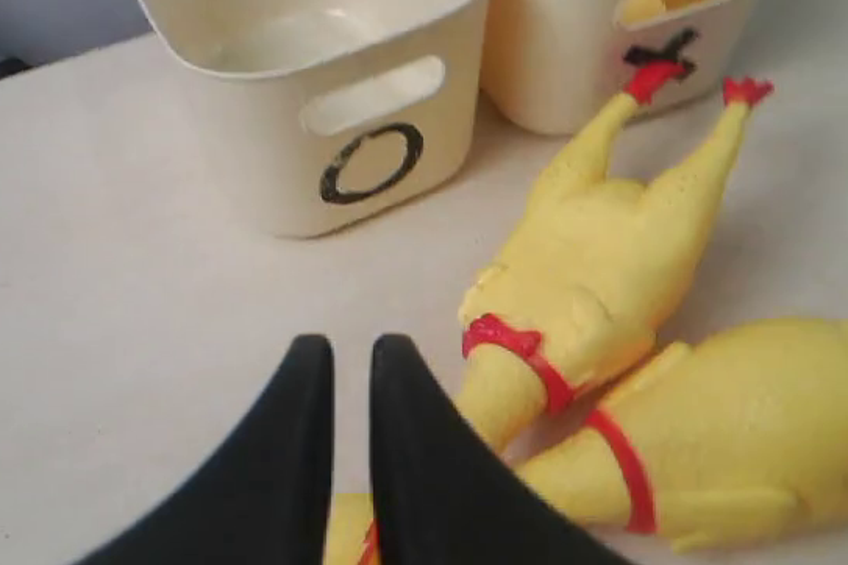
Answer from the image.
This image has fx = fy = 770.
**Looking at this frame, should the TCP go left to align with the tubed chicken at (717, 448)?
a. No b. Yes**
a.

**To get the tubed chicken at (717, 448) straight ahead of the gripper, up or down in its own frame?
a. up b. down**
b.

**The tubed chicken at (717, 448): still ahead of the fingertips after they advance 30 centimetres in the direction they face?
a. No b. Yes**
a.

